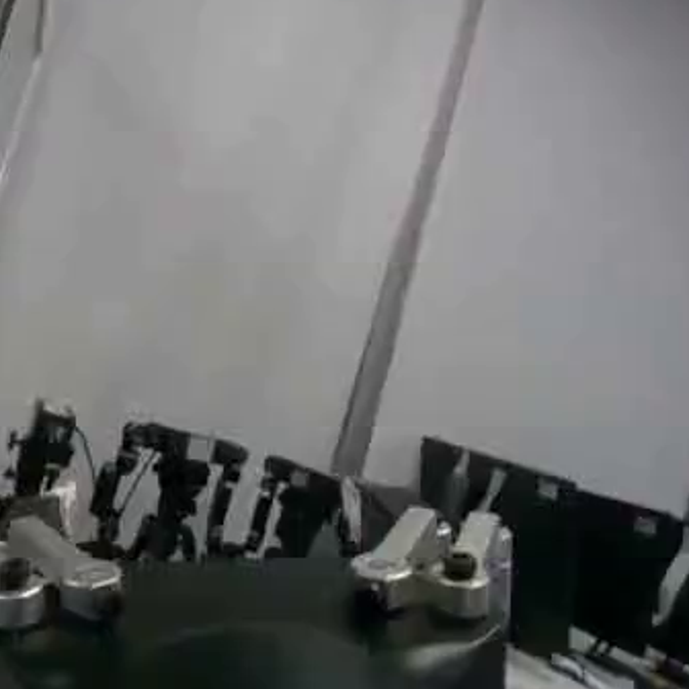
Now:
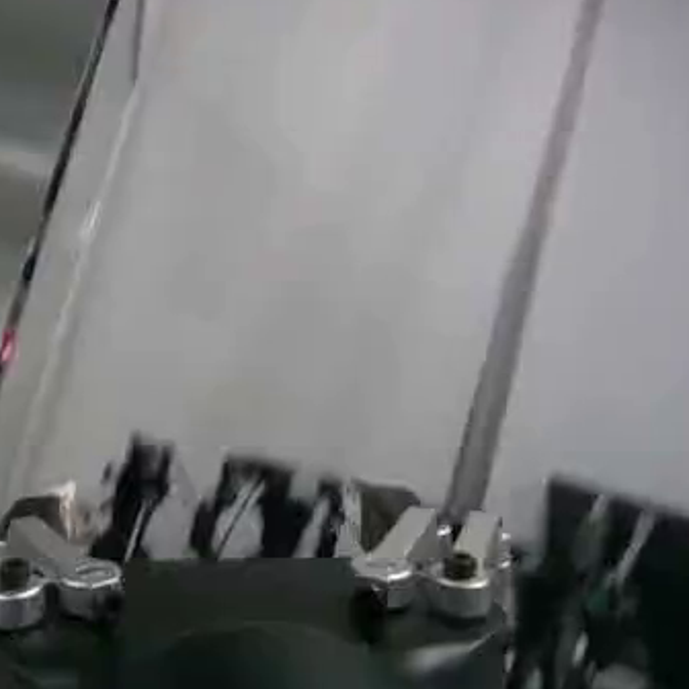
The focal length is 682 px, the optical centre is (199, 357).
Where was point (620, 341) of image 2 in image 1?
[487, 313]
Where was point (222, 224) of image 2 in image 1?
[125, 195]
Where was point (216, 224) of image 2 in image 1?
[119, 194]
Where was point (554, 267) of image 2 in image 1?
[432, 244]
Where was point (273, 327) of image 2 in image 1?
[174, 295]
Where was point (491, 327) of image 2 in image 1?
[375, 298]
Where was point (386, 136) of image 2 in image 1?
[283, 114]
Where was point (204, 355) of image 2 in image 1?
[106, 323]
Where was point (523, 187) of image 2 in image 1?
[407, 169]
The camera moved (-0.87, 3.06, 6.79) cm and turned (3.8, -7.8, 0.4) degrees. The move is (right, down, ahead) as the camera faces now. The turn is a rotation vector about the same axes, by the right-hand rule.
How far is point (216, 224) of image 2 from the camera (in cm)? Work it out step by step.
Match in image 1: (119, 194)
Lens distortion: small
Corrected for the turn = (119, 194) rotated by (-3.8, 7.8, -0.4) degrees = (212, 242)
Disparity in y = 242 − 224 = 18 px
Pixels from centre = 242 − 357 = -115 px
Depth = (focal length × move down − pixels from centre × move ahead) / disparity = (682 × 3.06 − (-115) × 6.79) / 18 = (2086.92 − (-780.85)) / 18 = 2867.77 / 18 = 159.3 cm
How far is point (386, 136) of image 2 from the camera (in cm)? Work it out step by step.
Match in image 1: (283, 114)
Lens distortion: small
Corrected for the turn = (283, 114) rotated by (-3.8, 7.8, -0.4) degrees = (375, 157)
Disparity in y = 157 − 136 = 21 px
Pixels from centre = 157 − 357 = -200 px
Depth = (focal length × move down − pixels from centre × move ahead) / disparity = (682 × 3.06 − (-200) × 6.79) / 21 = (2086.92 − (-1358)) / 21 = 3444.92 / 21 = 164.0 cm
